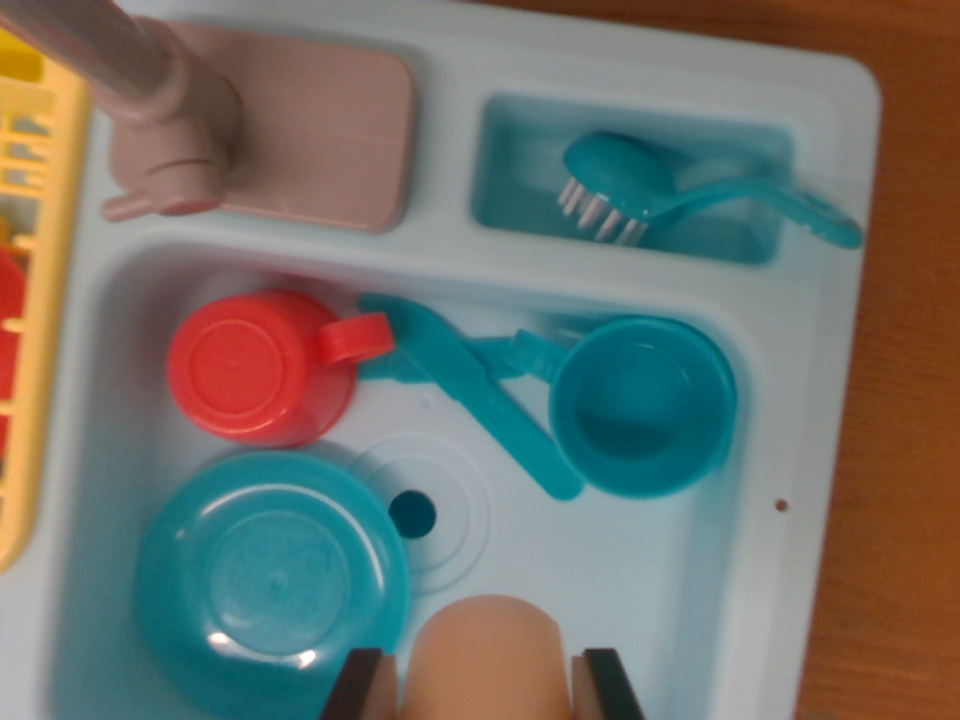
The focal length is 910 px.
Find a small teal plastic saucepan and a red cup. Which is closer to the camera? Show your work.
Small teal plastic saucepan: pixel (645, 390), depth ~ 32.9 cm
Red cup: pixel (261, 366), depth ~ 29.4 cm
Compare the depths: 29.4 < 32.9
Answer: red cup
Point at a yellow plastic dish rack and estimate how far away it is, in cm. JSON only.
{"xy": [45, 105], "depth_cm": 28.4}
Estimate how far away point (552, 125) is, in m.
0.294
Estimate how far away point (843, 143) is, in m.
0.269
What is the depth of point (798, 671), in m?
0.273
